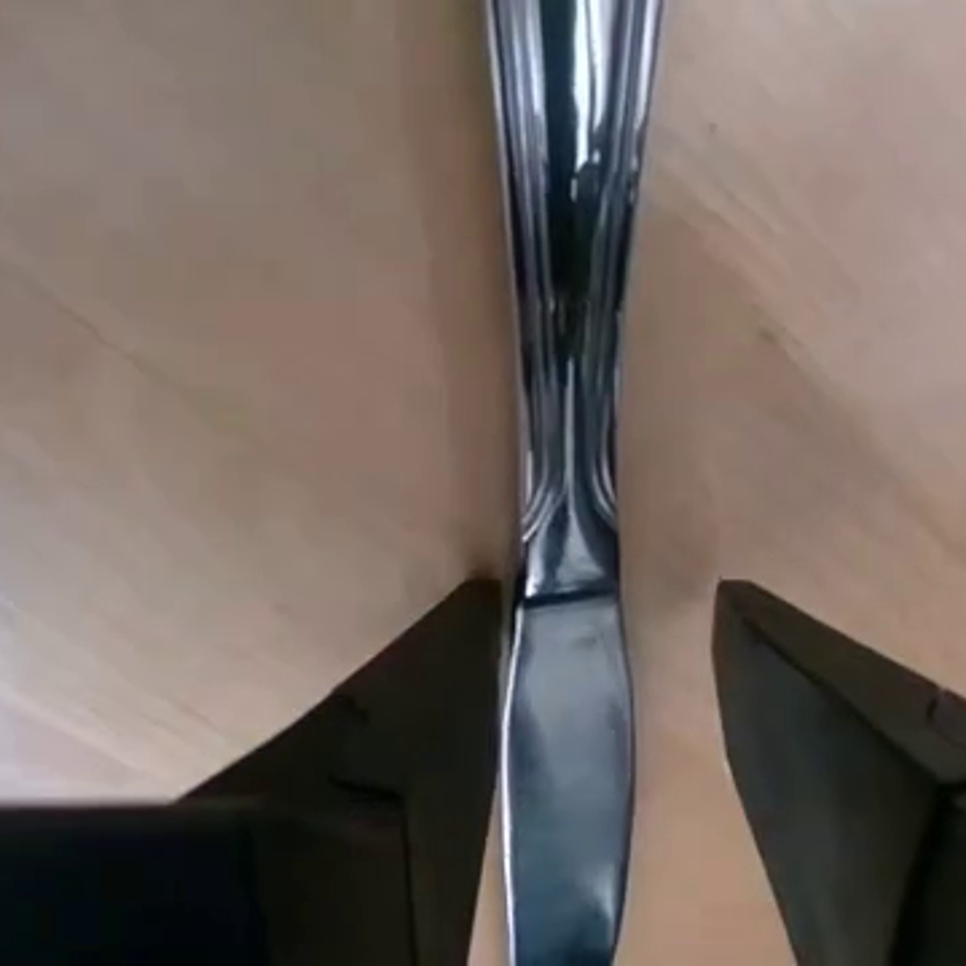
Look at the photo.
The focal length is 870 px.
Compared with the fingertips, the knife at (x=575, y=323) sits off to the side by 0.2 in left.
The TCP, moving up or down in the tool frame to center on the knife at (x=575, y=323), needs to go 1.5 in up.
